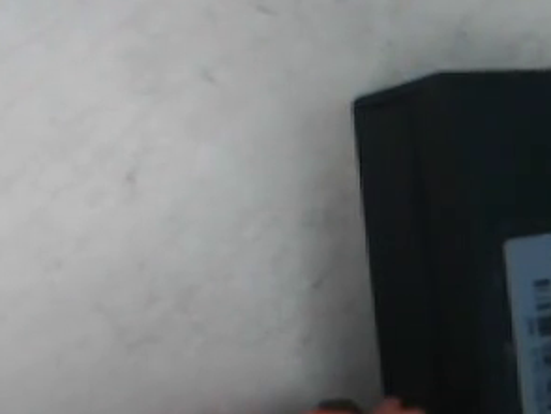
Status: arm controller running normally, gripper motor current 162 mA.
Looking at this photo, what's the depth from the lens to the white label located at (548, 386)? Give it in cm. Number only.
11.6
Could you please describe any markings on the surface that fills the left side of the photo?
It has faint grey smudges and small darker specks scattered across it.
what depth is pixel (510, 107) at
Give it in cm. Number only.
11.8
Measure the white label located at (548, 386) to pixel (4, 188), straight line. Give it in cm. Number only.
7.1
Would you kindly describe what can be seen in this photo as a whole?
A black, box-like object with a whitish label sits at the right, partly cut off by the edge of the photo. The rest is mostly a pale grey-white surface with faint marks. Small reddish and dark tips, probably part of the gripper, show at the bottom edge.
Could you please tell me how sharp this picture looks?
Rather soft and blurry.
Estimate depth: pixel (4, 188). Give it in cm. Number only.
11.3
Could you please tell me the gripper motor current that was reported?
The reported gripper motor current is 162 mA.
